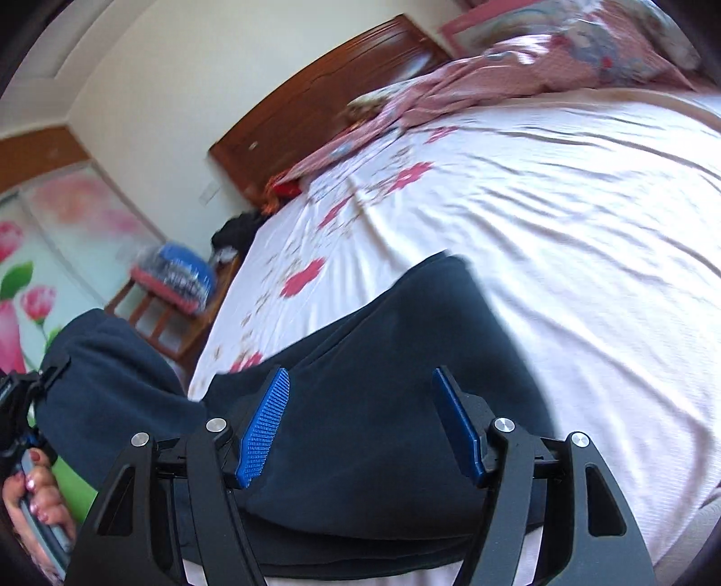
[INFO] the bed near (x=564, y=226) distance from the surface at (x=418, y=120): 32in.
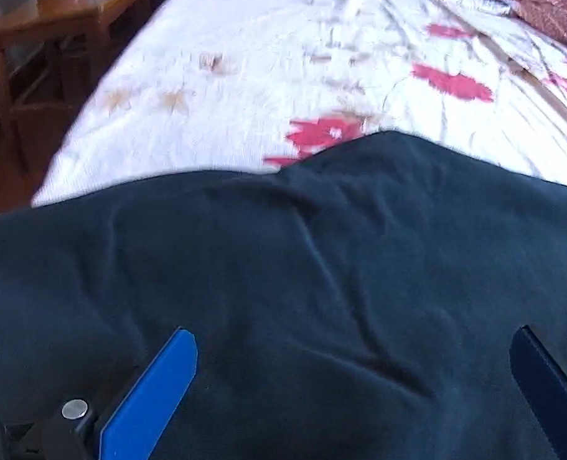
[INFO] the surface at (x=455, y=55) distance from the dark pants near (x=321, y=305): 18in.
